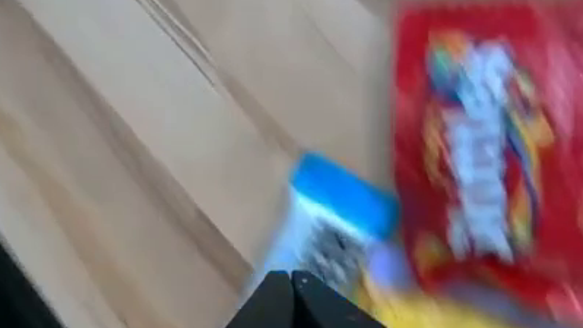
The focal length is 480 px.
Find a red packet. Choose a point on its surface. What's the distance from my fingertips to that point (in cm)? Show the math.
Where the fingertips would meet: at (296, 291), depth: about 10.9 cm
Red packet: at (548, 90), depth: about 11.6 cm
Ahead = object depth - fingertip depth = 11.6 - 10.9 = 0.7 cm
Right of the fingertips: about 6.3 cm
Down from the fingertips: about -4.8 cm
Straight-line distance = sqrt(ahead^2 + right^2 + down^2) = sqrt(0.7^2 + 6.3^2 + (-4.8)^2) = 8.0 cm
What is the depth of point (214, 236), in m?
0.176
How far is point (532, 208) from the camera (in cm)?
11.6
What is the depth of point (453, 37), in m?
0.127
